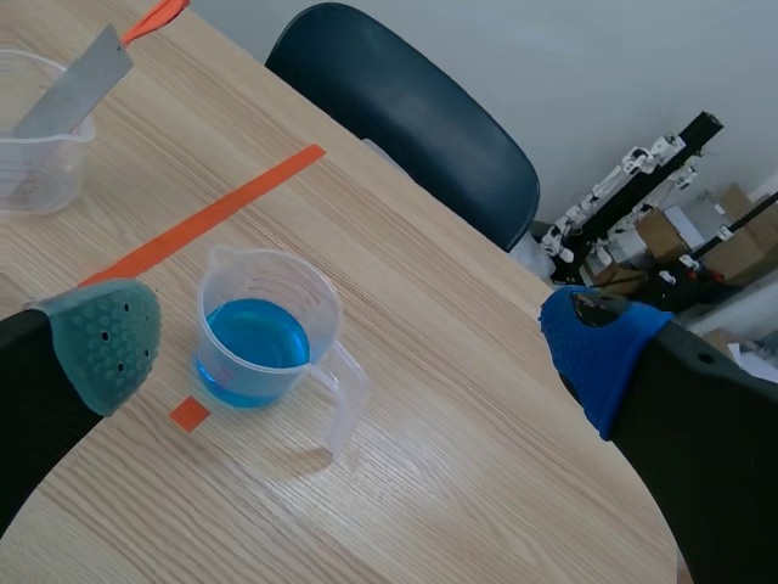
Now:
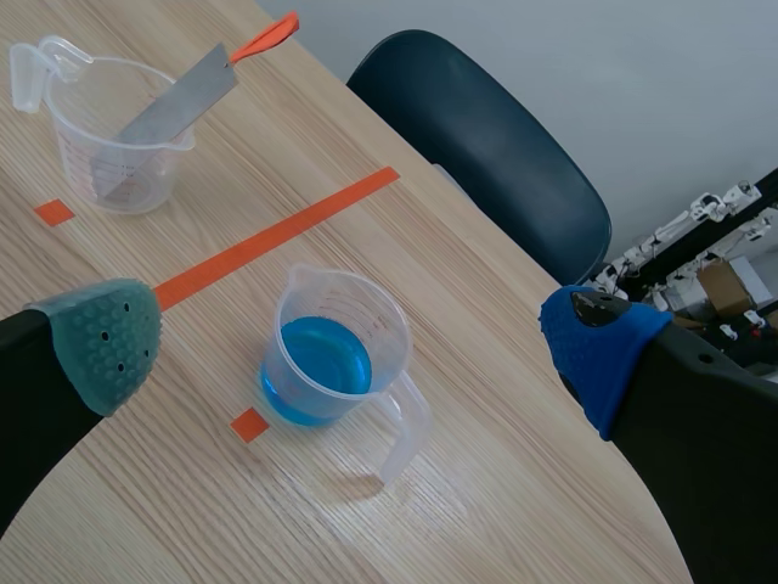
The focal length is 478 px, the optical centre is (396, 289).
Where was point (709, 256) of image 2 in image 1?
[644, 207]
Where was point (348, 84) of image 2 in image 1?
[266, 64]
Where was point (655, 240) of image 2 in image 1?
[594, 197]
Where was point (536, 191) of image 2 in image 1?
[465, 156]
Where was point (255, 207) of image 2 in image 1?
[176, 196]
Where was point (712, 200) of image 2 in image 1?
[641, 153]
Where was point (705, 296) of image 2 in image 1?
[645, 246]
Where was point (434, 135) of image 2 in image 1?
[359, 109]
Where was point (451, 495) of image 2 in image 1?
[402, 457]
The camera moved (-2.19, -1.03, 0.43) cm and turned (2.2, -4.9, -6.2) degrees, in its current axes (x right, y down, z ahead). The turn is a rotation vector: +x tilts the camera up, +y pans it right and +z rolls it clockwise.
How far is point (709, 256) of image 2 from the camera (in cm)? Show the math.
Same point in image 1: (644, 207)
Lens distortion: small
Corrected for the turn = (644, 207) rotated by (-2.2, 4.9, 6.2) degrees = (704, 253)
Disparity in x = 704 - 709 = -5 px, too small to triangulate
Depth: about 169.3 cm
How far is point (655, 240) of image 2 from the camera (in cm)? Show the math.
Same point in image 1: (594, 197)
Lens distortion: small
Corrected for the turn = (594, 197) rotated by (-2.2, 4.9, 6.2) degrees = (651, 237)
Disparity in x = 651 - 655 = -4 px, too small to triangulate
Depth: about 163.9 cm
